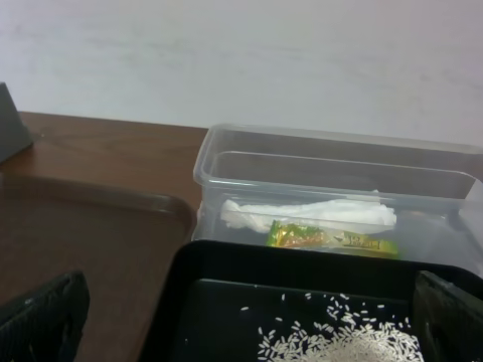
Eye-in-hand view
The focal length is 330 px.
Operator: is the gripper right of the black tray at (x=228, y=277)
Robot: yes
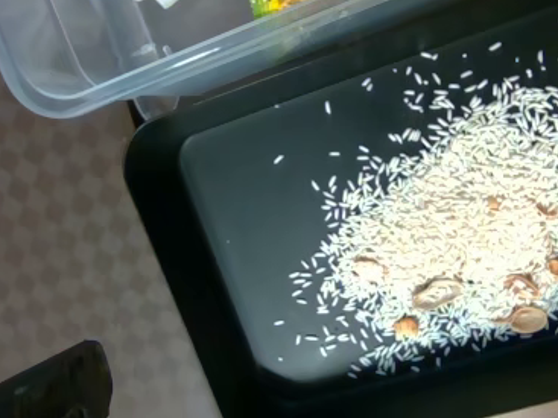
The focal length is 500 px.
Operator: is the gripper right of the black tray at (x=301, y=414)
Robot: yes
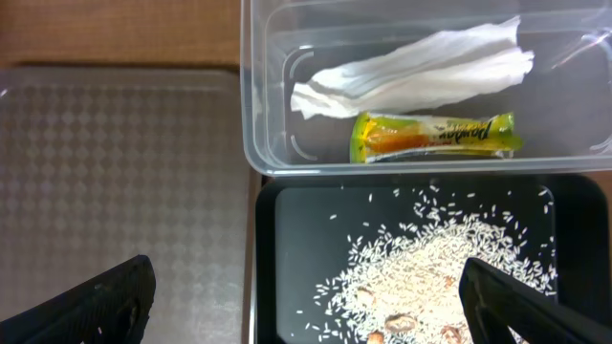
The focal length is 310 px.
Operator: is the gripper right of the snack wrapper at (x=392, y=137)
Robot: no
